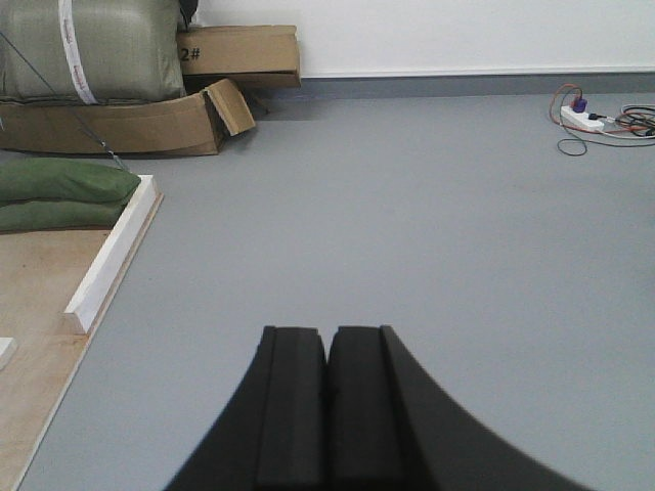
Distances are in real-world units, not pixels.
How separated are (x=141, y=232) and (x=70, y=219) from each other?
226 mm

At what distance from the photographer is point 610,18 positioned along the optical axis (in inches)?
90.96

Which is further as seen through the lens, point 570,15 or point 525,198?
point 570,15

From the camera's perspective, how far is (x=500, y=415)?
1.103m

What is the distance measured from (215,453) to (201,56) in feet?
7.349

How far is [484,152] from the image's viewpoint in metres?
2.055

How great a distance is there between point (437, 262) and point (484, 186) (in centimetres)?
48.5

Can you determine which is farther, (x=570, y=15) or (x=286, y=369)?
(x=570, y=15)

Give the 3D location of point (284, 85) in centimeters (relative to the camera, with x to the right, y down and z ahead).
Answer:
(-19.3, -63.2, 224.0)

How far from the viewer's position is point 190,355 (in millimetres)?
1258

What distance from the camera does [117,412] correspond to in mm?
1135

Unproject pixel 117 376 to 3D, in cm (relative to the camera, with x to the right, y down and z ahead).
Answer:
(-50.1, 35.5, 121.0)

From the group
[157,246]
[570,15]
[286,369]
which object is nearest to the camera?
[286,369]

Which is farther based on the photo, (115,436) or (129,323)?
(129,323)

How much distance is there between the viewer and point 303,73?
97.39 inches

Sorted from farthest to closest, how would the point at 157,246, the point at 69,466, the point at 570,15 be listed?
1. the point at 570,15
2. the point at 157,246
3. the point at 69,466

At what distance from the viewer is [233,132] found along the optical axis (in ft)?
6.663

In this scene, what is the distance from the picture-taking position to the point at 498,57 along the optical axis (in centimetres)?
242.5

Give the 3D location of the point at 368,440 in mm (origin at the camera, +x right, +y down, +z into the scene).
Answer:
(8, 40, 95)

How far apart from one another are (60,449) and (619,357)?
1.277 m

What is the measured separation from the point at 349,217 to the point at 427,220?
0.260m

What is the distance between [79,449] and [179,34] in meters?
1.703

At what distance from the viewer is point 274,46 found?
2125mm
